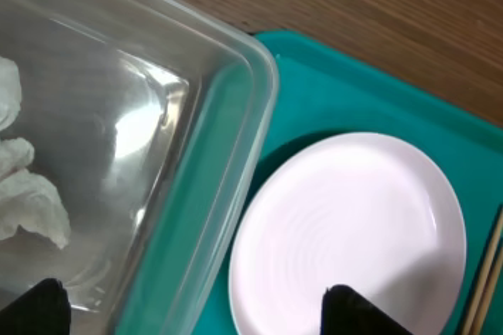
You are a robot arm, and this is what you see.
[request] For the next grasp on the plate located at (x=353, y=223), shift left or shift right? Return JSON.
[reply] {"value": "right"}
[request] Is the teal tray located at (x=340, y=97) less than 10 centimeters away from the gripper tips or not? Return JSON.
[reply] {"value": false}
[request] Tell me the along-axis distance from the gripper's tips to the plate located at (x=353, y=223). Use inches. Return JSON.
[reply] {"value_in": 8.0}
